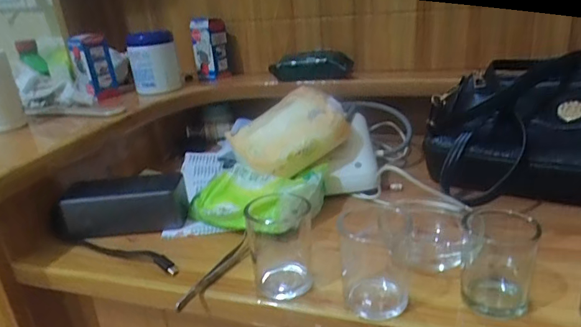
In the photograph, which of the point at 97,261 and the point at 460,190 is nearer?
the point at 97,261

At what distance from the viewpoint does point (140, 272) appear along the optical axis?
1.380 feet

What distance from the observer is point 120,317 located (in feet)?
1.575

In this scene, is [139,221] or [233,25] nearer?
[139,221]

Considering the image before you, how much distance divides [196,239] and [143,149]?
9.57 inches

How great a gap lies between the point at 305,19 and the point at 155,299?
50.4cm

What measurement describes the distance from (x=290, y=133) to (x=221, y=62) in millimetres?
297

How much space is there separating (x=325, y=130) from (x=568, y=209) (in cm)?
26.5

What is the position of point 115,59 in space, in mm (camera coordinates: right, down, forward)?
(-303, -180, 771)

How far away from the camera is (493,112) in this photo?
0.526 meters

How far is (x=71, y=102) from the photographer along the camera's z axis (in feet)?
2.147

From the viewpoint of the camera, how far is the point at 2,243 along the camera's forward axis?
0.453 metres

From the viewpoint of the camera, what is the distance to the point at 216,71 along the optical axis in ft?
2.427

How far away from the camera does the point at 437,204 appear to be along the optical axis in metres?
0.447

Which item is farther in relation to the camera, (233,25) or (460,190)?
(233,25)

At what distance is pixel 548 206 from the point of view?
18.13 inches

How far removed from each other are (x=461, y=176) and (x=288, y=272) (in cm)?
24.4

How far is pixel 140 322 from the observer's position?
1.553ft

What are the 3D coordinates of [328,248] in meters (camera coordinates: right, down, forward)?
(0.038, 0.083, 0.438)

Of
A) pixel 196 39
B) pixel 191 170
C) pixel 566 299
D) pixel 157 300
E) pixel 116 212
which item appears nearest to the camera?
pixel 566 299

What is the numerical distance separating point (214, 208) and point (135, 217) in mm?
90

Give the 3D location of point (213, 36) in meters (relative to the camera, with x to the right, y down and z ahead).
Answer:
(-0.125, -0.206, 0.722)

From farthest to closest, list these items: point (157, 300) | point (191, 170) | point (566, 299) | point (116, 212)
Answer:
point (191, 170) → point (116, 212) → point (157, 300) → point (566, 299)
